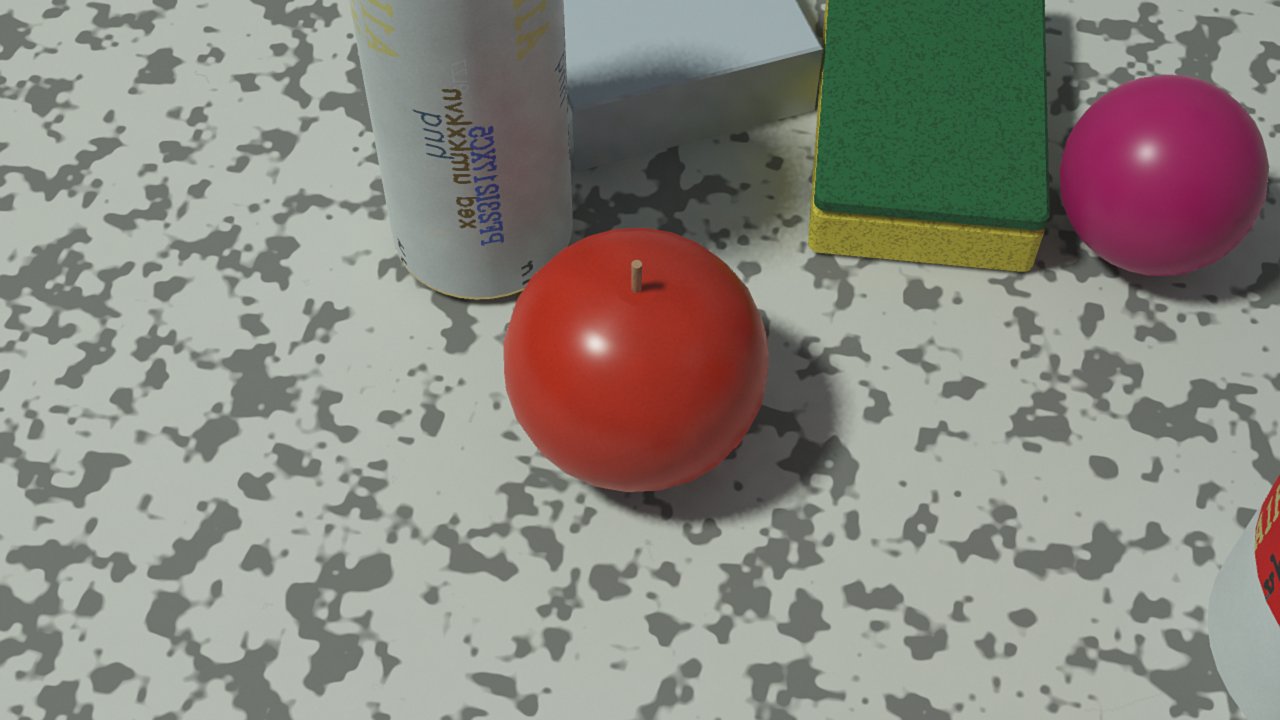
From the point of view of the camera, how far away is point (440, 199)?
18.00 inches

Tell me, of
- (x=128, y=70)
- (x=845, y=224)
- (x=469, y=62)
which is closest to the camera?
(x=469, y=62)

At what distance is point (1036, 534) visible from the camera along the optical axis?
45.8 centimetres

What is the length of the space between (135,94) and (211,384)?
0.114 metres

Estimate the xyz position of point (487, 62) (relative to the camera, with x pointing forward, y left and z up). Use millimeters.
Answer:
(414, 37, 71)

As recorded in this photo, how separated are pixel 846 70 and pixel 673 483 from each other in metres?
0.148

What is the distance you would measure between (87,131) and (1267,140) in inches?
14.37

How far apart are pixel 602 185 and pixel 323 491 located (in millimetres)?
129

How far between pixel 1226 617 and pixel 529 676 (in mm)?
174

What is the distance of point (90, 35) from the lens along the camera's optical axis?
0.555 meters

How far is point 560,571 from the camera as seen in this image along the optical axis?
45.1 cm

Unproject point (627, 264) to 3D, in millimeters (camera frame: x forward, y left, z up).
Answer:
(428, 3, 24)

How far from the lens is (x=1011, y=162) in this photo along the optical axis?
49.4 centimetres

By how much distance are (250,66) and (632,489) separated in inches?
8.12

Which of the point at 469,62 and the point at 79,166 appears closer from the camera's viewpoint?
the point at 469,62

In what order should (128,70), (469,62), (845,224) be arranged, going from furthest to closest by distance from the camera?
(128,70) > (845,224) > (469,62)

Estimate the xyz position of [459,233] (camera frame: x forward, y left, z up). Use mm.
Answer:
(468, 49, 34)

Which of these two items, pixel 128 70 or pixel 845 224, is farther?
pixel 128 70

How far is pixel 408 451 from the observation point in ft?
1.544

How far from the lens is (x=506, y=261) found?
0.481m

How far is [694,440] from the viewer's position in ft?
1.395

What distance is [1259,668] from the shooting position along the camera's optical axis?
1.363 ft

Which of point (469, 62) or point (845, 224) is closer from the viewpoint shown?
point (469, 62)
